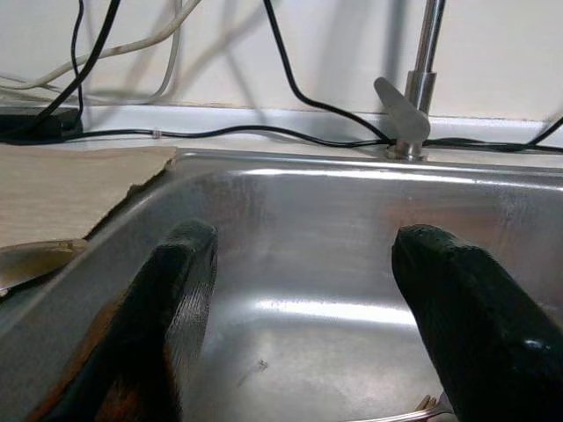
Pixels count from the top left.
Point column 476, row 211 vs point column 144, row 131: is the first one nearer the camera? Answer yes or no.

Yes

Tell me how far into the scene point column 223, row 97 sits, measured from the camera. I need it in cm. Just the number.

44.5

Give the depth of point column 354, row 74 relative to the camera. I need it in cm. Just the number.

41.9

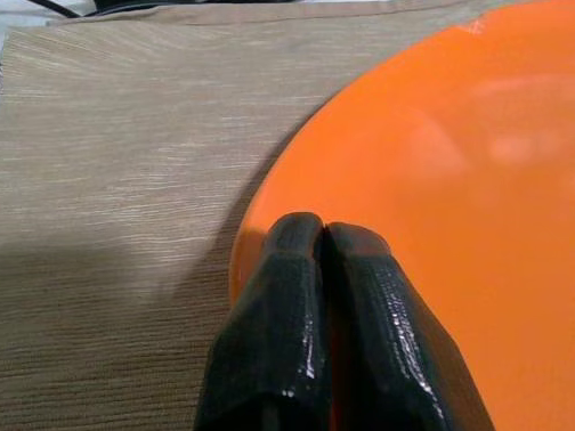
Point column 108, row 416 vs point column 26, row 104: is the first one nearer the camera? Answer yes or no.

Yes

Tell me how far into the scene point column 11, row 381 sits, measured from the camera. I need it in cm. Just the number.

11.3

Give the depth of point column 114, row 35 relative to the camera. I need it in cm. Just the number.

25.2

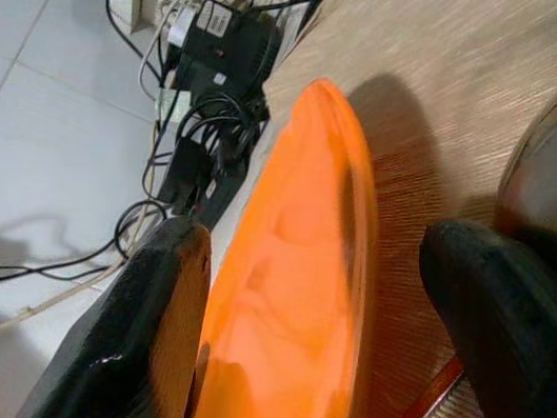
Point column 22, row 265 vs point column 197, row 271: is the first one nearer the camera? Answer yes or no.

No

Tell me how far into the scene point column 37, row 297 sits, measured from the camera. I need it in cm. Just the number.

64.1

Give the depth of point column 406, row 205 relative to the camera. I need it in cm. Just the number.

13.8

